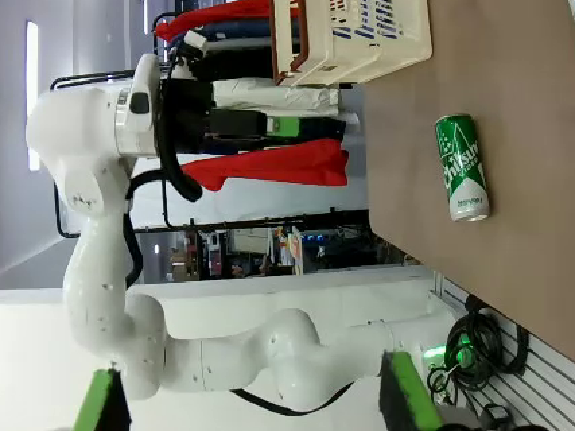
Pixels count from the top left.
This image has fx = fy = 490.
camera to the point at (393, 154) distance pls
36.9 in

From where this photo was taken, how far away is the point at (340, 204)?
120.6 in

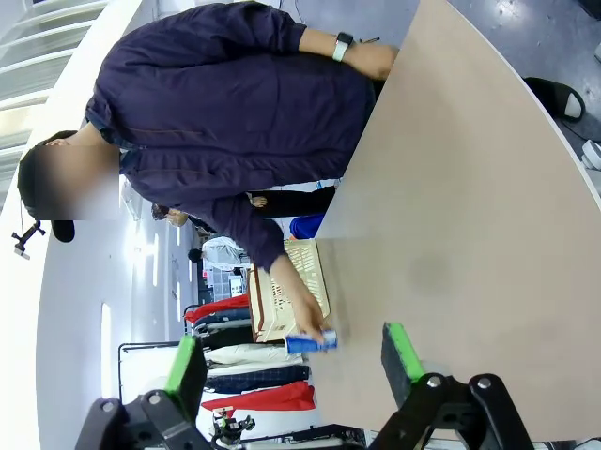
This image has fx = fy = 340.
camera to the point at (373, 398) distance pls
27.4 in

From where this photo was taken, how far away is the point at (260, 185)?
29.7 in

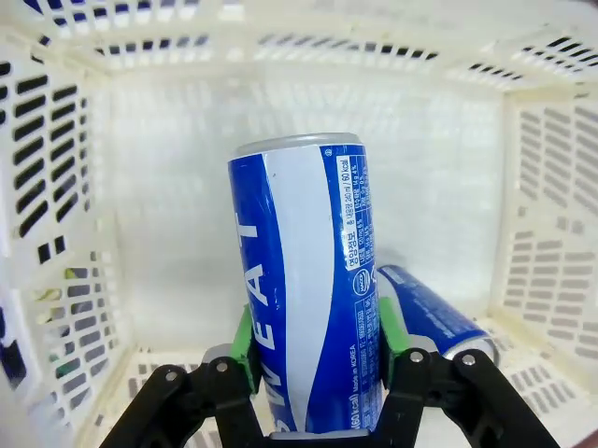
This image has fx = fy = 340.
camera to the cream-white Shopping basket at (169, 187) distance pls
9.7 in

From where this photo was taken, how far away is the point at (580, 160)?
7.7 in

